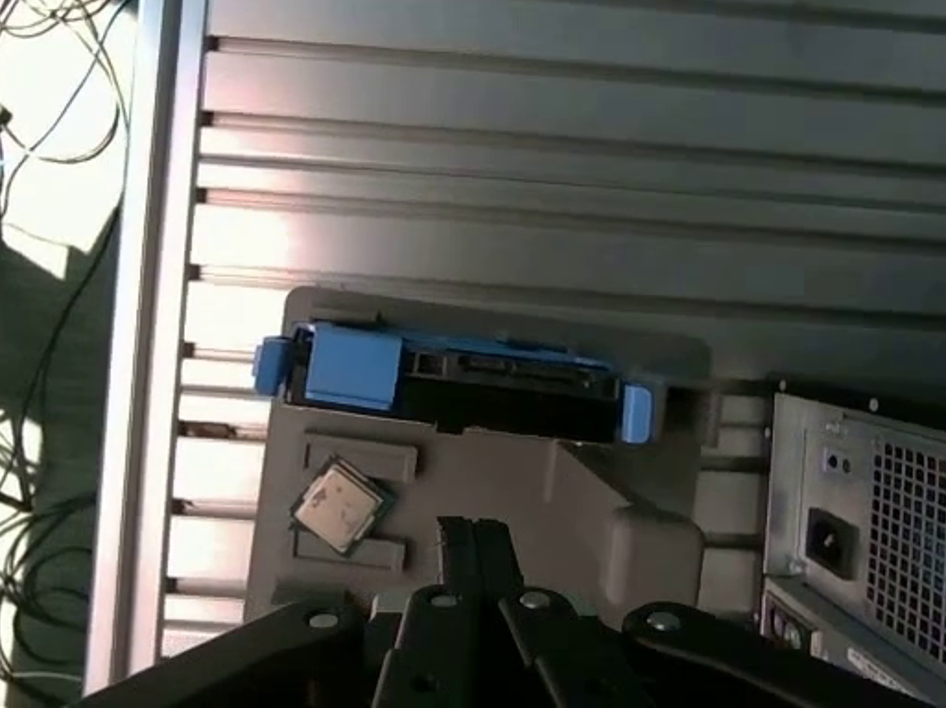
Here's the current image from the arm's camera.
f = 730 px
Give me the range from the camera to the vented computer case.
I'd estimate 11.4 inches.

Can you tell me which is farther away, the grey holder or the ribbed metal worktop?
The ribbed metal worktop is the more distant one.

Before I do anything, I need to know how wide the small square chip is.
Approximately 1.4 inches.

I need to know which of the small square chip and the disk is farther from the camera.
Looks like the small square chip.

